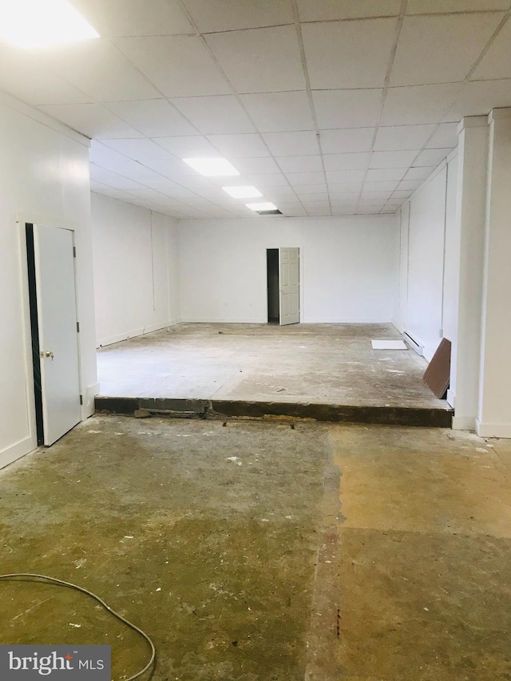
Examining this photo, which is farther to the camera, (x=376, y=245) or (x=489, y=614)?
(x=376, y=245)

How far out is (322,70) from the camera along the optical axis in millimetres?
3223

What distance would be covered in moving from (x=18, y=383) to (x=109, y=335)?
4.98m

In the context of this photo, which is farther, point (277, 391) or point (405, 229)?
point (405, 229)

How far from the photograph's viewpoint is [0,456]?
11.9ft

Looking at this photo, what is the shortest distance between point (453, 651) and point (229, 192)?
24.4ft

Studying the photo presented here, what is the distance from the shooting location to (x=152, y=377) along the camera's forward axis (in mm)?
5949

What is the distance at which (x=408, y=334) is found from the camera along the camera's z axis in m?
8.86

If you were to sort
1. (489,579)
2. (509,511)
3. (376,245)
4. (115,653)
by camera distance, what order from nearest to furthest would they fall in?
(115,653)
(489,579)
(509,511)
(376,245)

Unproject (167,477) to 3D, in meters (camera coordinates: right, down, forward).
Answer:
(-0.65, 1.00, 3.52)

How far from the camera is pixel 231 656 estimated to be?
6.11 feet

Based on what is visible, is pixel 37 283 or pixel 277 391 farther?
pixel 277 391

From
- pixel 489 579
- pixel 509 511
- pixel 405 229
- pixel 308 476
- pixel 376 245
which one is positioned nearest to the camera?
pixel 489 579

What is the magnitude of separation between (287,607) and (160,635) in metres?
0.56

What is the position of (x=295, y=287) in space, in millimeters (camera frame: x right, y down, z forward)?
(965, -1306, 11727)

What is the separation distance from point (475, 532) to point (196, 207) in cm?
837

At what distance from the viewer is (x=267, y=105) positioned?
12.7ft

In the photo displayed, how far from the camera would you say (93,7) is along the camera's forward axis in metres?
2.44

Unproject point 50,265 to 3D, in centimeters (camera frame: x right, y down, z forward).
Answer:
(-173, -64, 407)

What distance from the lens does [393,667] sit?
5.89ft

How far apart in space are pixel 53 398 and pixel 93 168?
341cm

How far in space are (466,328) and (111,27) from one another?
356 centimetres

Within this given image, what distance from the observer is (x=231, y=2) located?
7.91 ft
